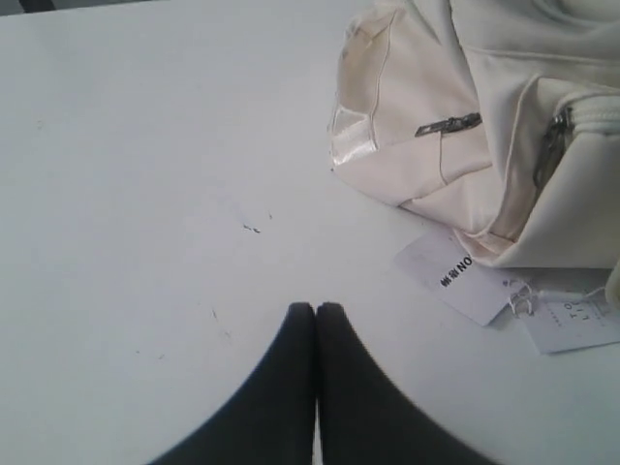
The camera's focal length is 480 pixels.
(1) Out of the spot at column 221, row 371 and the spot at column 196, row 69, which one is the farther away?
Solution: the spot at column 196, row 69
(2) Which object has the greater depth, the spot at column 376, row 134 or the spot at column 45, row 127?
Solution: the spot at column 45, row 127
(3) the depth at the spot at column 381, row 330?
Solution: about 25.9 centimeters
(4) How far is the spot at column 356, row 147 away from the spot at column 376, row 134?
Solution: about 1.8 centimeters
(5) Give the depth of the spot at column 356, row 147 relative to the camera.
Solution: about 34.4 centimeters
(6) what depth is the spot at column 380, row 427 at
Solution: about 6.8 centimeters
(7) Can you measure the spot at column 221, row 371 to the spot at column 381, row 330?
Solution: about 8.7 centimeters
